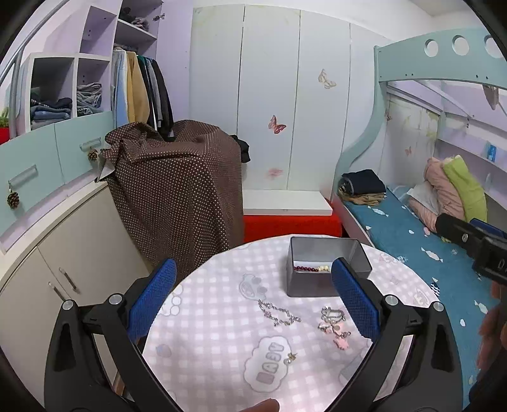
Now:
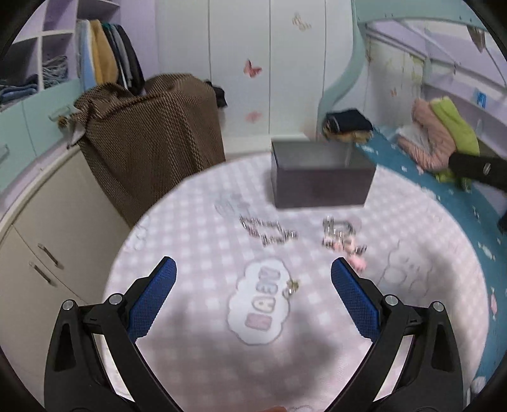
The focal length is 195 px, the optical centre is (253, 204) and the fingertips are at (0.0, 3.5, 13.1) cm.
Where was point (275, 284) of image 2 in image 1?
[279, 355]
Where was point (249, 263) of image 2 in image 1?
[262, 338]
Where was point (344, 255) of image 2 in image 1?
[333, 336]
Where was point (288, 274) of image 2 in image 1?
[289, 348]
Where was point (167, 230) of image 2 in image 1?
[198, 303]
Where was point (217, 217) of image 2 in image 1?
[240, 297]
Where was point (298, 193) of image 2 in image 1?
[307, 283]
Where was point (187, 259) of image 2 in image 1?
[216, 329]
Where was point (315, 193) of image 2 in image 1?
[320, 284]
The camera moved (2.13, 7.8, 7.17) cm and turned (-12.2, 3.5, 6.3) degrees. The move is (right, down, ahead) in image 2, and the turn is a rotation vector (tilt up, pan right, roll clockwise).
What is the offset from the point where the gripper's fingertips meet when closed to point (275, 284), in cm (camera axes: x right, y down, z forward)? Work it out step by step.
Match in image 1: (279, 355)
Lens distortion: too large to triangulate
Depth ~ 18.3 cm
Right of the camera ~ 2.1 cm
Down from the camera ~ 8.1 cm
Offset = (right, down, depth) - fingertips = (2.1, 8.1, 18.3) - (0.0, 3.5, 13.1) = (2.1, 4.6, 5.2) cm
If I closed now, would that point be between the fingertips? no
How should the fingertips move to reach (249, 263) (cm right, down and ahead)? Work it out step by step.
Match in image 1: (262, 338)
Lens distortion: too large to triangulate
Depth ~ 20.5 cm
Right of the camera ~ -0.5 cm
Down from the camera ~ 6.4 cm
Offset = (right, down, depth) - fingertips = (-0.5, 6.4, 20.5) - (0.0, 3.5, 13.1) = (-0.5, 2.9, 7.4) cm
If I closed now, would that point be between the fingertips? no
